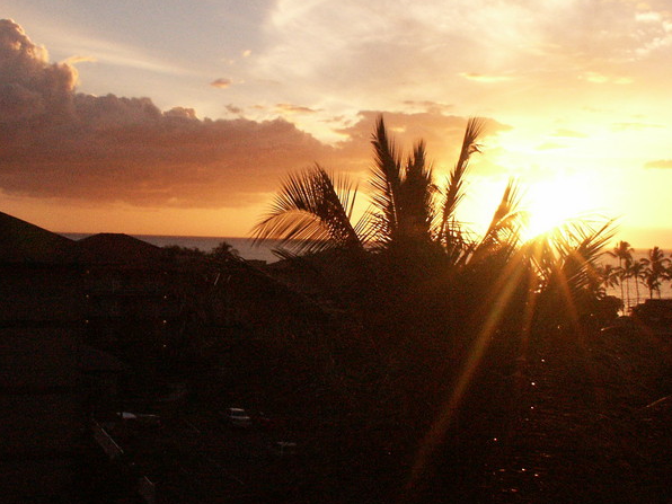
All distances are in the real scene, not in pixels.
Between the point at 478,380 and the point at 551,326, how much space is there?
113 centimetres

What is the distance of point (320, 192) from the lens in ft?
25.8

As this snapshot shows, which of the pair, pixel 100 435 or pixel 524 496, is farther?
pixel 100 435

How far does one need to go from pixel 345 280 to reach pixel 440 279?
99 cm

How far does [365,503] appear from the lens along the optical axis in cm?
673

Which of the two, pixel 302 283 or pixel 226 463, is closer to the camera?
pixel 302 283

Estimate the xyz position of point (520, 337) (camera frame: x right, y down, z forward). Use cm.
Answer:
(166, 77, 721)

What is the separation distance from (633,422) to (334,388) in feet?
8.58

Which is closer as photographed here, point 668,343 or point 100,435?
point 668,343

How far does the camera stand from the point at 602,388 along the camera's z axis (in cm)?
710

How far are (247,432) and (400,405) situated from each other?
73.5 ft

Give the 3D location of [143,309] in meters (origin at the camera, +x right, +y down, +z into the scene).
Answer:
(-9.12, 2.72, 36.01)

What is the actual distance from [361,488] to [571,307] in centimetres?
270

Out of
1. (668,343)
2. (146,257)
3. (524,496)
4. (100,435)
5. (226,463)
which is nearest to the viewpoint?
(524,496)

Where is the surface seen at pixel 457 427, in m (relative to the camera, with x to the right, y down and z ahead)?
(1.03, 1.50, 6.81)

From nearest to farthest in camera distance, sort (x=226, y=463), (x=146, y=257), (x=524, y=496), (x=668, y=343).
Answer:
1. (x=524, y=496)
2. (x=668, y=343)
3. (x=226, y=463)
4. (x=146, y=257)

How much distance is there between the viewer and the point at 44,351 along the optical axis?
43.7 ft

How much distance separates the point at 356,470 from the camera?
22.6 feet

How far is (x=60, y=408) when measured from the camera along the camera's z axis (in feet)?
44.2

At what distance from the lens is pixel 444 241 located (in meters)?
7.70

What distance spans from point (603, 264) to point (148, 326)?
88.4ft

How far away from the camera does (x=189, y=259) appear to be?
25.9 ft

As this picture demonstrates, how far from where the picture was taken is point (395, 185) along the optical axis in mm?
8158
